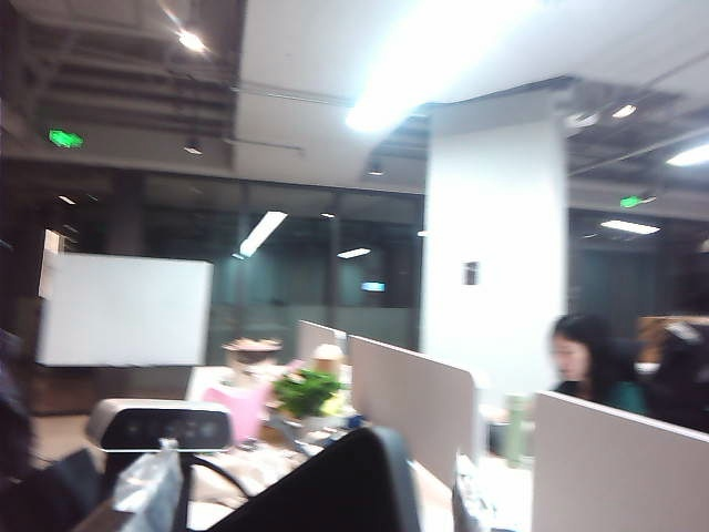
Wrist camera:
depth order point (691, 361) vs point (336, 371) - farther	point (691, 361)
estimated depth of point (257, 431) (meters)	1.66
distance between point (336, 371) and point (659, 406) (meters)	1.30
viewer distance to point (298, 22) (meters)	3.06
